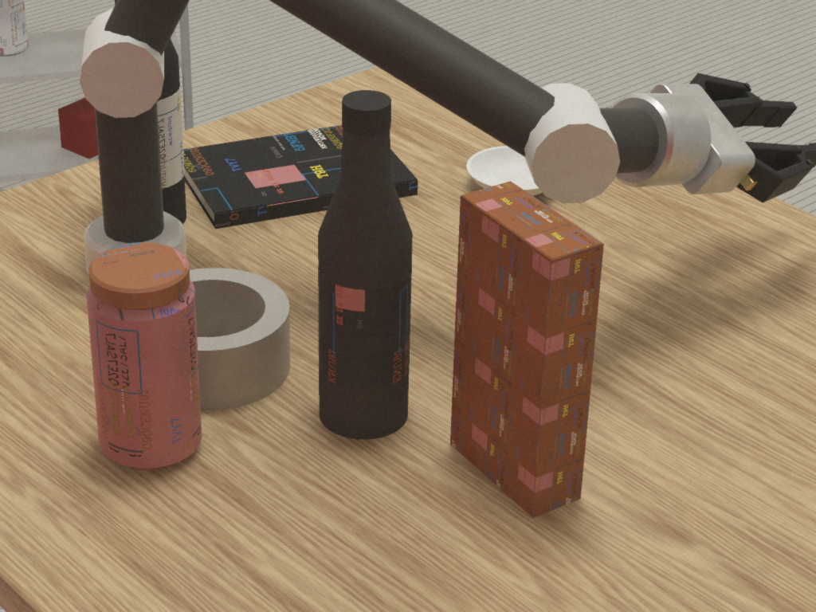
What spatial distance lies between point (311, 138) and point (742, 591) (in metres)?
0.636

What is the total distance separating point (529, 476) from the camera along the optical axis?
3.540ft

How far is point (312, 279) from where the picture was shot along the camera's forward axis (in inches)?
52.56

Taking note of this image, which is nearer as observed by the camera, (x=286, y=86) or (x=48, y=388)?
(x=48, y=388)

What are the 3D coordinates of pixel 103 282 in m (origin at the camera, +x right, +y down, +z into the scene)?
(-0.183, -0.014, 1.058)

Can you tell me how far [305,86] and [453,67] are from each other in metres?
2.778

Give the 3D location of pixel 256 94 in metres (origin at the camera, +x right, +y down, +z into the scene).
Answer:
(-0.334, -0.465, 3.855)

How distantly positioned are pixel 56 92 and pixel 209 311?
2706 millimetres

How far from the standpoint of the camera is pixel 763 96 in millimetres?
3902

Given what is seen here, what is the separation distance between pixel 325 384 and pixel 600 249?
23.2 centimetres

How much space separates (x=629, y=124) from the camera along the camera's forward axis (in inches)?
46.19

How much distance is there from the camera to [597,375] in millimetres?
1230

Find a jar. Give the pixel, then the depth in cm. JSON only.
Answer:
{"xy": [144, 355], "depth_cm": 107.2}

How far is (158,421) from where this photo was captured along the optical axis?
3.608 feet

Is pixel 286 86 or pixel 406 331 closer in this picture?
pixel 406 331

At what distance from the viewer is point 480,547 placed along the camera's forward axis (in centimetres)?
106.5

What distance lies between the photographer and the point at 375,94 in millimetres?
1071

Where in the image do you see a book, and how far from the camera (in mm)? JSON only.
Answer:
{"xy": [274, 176], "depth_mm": 1449}

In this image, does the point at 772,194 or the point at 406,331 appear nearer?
the point at 406,331
